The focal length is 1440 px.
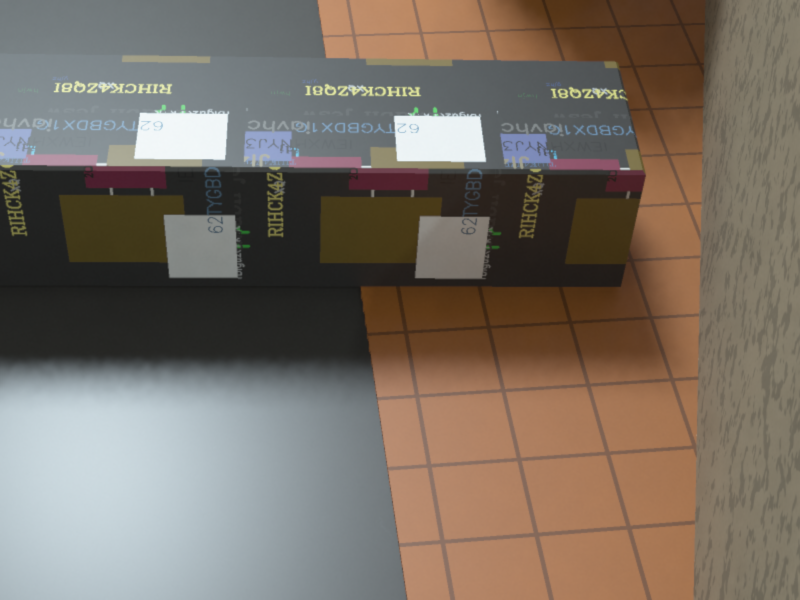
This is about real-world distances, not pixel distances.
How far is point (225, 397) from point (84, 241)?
5.0 centimetres

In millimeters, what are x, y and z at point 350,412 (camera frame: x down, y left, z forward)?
(25, 11, 324)

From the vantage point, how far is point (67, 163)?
12.58 inches

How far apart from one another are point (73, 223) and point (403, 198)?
76 mm

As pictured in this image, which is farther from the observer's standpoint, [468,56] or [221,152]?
[468,56]

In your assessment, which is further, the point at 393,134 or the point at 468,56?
the point at 468,56

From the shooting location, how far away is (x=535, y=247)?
34.3 cm

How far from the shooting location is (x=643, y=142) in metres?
0.395

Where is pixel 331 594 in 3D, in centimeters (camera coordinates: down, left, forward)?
(6.0, 1.4, 29.1)

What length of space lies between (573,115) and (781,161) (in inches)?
3.23

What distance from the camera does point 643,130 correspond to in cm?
39.8

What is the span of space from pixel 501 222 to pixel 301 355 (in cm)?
5.6

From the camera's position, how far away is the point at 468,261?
13.58 inches

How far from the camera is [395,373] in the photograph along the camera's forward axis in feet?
1.087

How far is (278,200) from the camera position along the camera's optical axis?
12.92 inches

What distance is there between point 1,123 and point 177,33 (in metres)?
0.104

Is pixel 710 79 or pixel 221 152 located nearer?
pixel 221 152

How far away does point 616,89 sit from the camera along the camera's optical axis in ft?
1.143

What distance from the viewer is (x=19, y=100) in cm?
33.4

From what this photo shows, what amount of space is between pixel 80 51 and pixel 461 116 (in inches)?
5.24

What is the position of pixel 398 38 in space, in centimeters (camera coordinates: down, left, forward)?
(-7.7, 0.0, 42.3)
